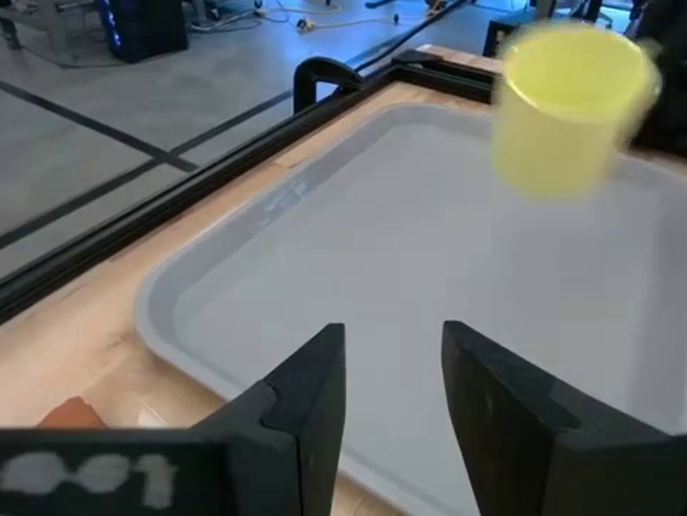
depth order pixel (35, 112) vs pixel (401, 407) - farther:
pixel (35, 112)
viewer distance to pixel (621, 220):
43.8 cm
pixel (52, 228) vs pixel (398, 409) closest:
pixel (398, 409)
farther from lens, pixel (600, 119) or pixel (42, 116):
pixel (42, 116)
